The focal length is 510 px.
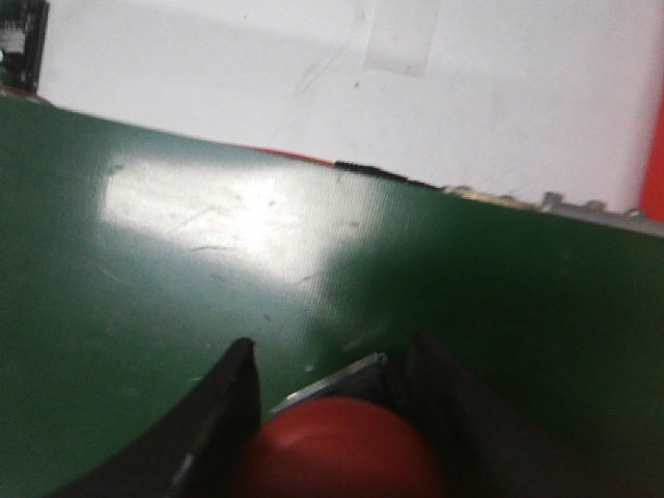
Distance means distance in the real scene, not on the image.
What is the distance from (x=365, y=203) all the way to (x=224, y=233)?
5.1cm

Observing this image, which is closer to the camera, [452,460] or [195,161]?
[452,460]

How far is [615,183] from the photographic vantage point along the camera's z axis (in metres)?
0.239

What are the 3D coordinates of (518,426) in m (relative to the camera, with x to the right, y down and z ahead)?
(0.028, 0.028, 0.076)

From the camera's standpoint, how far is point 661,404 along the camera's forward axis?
0.546ft

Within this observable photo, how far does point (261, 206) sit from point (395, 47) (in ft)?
0.407

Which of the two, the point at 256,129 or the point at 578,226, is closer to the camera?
the point at 578,226

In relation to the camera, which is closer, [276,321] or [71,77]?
[276,321]

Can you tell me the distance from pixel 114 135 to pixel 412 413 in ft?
0.472

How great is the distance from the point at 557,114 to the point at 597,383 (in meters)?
0.132

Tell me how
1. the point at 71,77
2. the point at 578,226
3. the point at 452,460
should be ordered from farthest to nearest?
the point at 71,77
the point at 578,226
the point at 452,460

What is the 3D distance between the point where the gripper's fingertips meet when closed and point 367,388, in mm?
34

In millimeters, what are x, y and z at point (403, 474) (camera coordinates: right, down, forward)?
(12, 38, 81)

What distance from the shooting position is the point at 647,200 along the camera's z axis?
8.72 inches

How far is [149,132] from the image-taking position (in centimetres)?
18.6

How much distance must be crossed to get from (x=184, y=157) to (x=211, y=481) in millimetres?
133

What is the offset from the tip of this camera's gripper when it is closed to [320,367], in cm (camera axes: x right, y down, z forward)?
(-0.6, 1.3, 6.1)

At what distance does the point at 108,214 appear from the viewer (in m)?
0.187

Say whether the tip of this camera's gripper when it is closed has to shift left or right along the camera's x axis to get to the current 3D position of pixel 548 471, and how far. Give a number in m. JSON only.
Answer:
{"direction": "right", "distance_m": 0.025}

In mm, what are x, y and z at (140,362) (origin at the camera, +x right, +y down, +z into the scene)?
(-67, 45, 182)

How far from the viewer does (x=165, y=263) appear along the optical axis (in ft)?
0.603

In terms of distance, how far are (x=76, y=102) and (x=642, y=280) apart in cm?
26.6

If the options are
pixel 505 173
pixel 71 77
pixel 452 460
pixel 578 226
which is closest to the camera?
pixel 452 460

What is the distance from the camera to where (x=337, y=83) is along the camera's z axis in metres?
0.255

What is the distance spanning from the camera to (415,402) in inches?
4.23

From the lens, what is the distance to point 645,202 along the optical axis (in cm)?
22.3

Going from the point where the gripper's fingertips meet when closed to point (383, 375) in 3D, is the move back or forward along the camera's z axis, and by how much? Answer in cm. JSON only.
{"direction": "forward", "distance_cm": 3.5}
